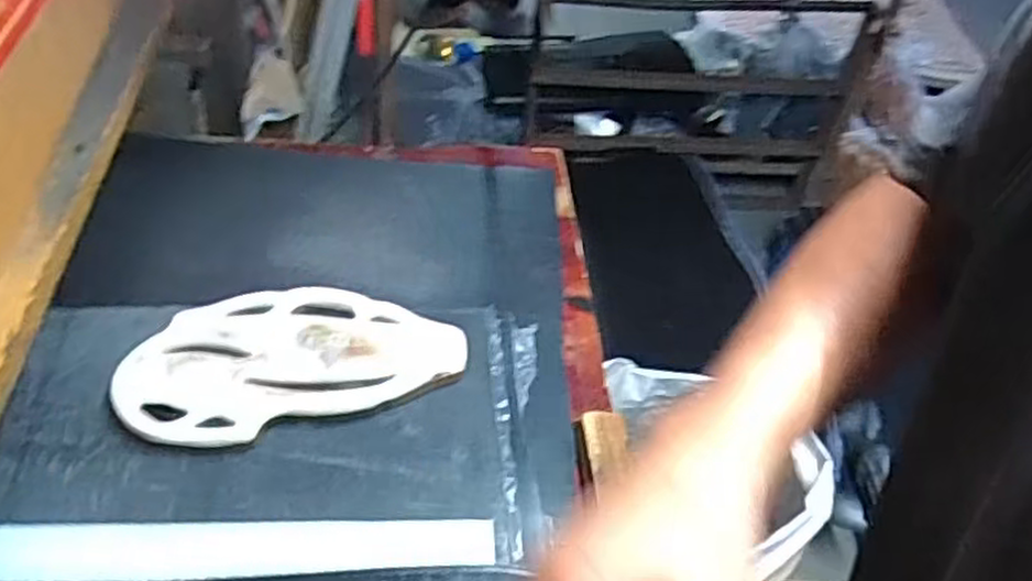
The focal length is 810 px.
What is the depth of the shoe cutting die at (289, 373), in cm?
59.2
